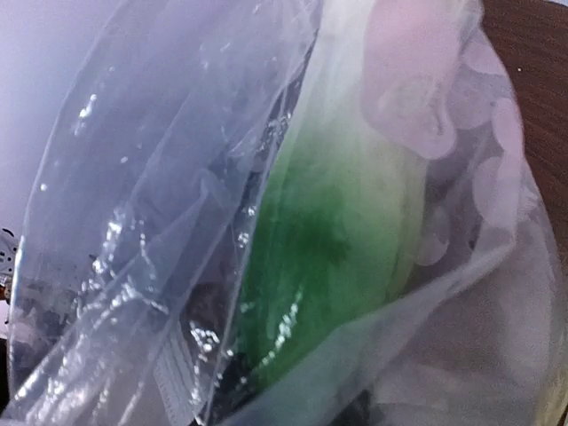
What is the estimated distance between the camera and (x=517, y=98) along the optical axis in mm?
226

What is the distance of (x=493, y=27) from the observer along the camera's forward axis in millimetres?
260

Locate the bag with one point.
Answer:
(133,222)

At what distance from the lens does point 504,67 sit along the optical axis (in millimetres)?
243

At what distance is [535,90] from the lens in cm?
21.3

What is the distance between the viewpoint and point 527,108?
216mm
